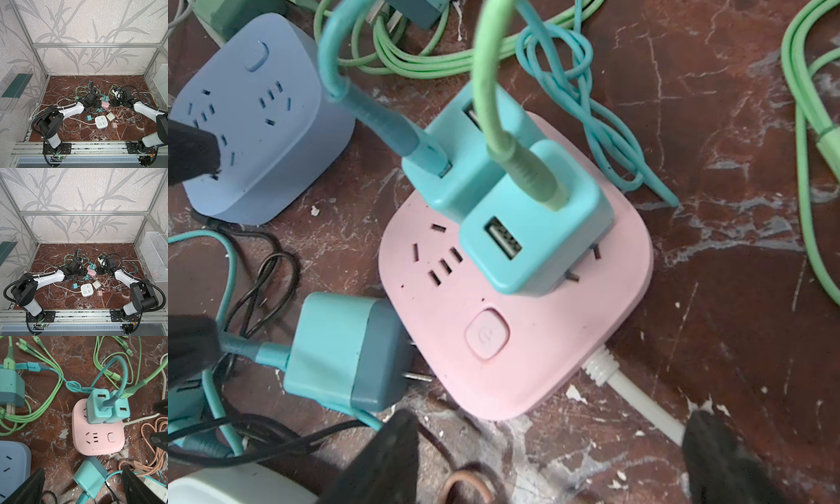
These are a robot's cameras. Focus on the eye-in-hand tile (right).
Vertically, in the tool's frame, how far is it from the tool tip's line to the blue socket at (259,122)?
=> Up: 1.8 cm
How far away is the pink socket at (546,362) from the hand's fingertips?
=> 5.6 cm
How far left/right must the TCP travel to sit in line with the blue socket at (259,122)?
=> Left: 15.1 cm
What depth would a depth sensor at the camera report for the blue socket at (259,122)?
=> 22.3 cm
